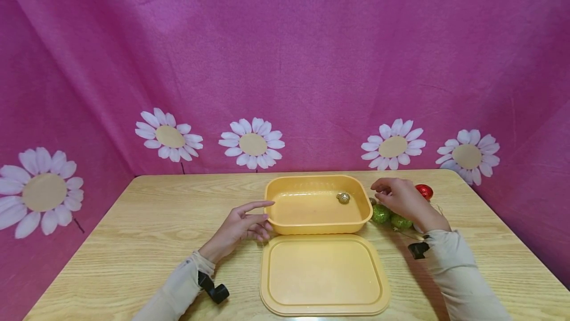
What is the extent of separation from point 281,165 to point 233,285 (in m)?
0.367

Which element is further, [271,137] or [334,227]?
[271,137]

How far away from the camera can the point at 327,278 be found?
0.433 metres

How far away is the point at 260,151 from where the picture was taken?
65.1cm

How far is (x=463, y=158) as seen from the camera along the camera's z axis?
2.122ft

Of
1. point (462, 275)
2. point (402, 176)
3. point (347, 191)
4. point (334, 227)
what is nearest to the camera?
point (462, 275)

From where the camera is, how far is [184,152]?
65.5cm

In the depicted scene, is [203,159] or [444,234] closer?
[444,234]

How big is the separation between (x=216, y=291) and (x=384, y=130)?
21.99 inches

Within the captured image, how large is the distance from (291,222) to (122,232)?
1.339 feet

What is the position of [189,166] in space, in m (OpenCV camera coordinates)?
(-0.287, 0.021, 0.693)

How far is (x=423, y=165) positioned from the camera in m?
0.678

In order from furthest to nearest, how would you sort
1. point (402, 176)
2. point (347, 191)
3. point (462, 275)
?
point (402, 176), point (347, 191), point (462, 275)

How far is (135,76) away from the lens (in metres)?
0.496

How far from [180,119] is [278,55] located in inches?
11.73

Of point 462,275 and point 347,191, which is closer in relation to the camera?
point 462,275

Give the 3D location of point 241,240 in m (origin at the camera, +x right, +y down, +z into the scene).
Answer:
(-0.091, 0.202, 0.509)

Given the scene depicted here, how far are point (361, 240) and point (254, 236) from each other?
9.46 inches

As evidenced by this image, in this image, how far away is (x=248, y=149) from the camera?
64.8 centimetres

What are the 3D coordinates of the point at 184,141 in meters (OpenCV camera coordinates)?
(-0.272, -0.060, 0.623)

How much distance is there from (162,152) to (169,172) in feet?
0.293

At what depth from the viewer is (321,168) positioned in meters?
0.692

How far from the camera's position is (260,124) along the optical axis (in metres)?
0.596
